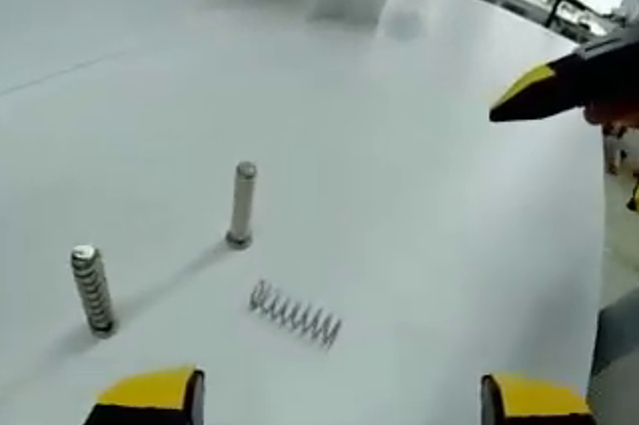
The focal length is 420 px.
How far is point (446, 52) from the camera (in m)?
0.746
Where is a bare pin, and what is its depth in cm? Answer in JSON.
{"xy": [242, 200], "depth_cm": 23.9}
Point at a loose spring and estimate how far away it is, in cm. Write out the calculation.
Pixel: (294, 316)
Edges: (252, 294), (336, 335)
Size in pixels = sqrt((336 - 252)^2 + (335 - 294)^2) = 93 px
Physical size: about 5.3 cm
Distance from the camera = focal length * physical size / size in pixels = 420 * 5.3 / 93 = 23.9 cm
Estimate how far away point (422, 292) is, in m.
0.265
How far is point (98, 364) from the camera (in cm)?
16.8
